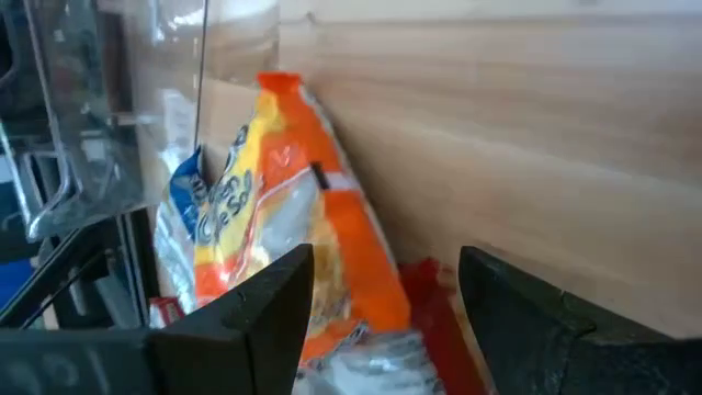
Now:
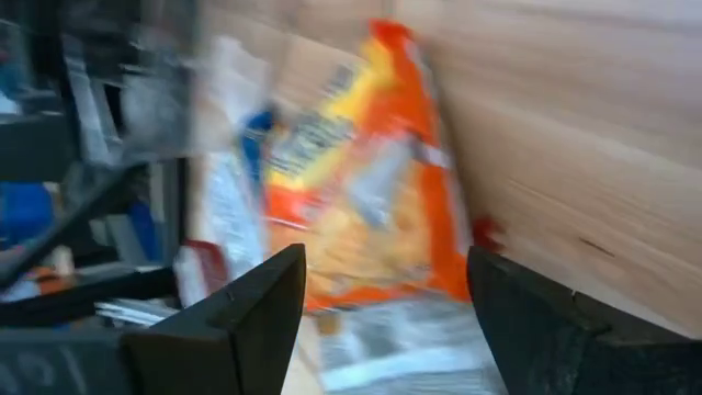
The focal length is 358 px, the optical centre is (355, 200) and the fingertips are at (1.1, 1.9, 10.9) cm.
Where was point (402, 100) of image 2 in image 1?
[298, 136]
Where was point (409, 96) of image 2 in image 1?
[304, 131]
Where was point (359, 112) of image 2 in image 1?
[260, 159]
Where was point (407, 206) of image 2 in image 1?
[322, 242]
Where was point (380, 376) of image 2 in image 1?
out of view
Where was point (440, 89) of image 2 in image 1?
[333, 119]
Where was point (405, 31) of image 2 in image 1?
[287, 77]
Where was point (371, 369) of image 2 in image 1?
out of view
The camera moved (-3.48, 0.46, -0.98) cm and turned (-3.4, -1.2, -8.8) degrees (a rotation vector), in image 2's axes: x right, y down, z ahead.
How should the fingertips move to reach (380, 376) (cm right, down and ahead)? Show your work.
Match in image 1: out of view, so can't triangulate
Estimated depth ≈ 16.0 cm
Right of the camera = (x - centre x) · depth / focal length = (380 - 355) · 16.0 / 358 = 1.1 cm
Down from the camera = (y - centre y) · depth / focal length = (376 - 200) · 16.0 / 358 = 7.9 cm
From the fingertips = (right, down, depth) - fingertips = (1.1, 7.9, 16.0) - (1.1, 1.9, 10.9) = (0.0, 6.0, 5.1) cm
Would the fingertips close on that exact spot? no
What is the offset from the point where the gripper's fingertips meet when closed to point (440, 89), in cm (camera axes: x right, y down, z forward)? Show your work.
Match in image 1: (333, 119)
Lens distortion: small
Without the rotation = (333, 119) rotated by (3.4, 1.2, 8.8) degrees = (355, 95)
Disparity in x = 355 - 440 = -85 px
Pixels from centre = 355 - 355 = 0 px
Depth = (focal length · move right - pixels from centre · move ahead) / disparity = (358 · (-3.48) - 0 · (-0.98)) / (-85) = (-1245.84 - 0) / (-85) = -1245.84 / (-85) = 14.7 cm
Right of the camera = (x - centre x) · depth / focal length = (440 - 355) · 14.7 / 358 = 3.5 cm
Down from the camera = (y - centre y) · depth / focal length = (89 - 200) · 14.7 / 358 = -4.6 cm
From the fingertips = (right, down, depth) - fingertips = (3.5, -4.6, 14.7) - (1.1, 1.9, 10.9) = (2.4, -6.5, 3.8) cm
Would the fingertips close on that exact spot? no
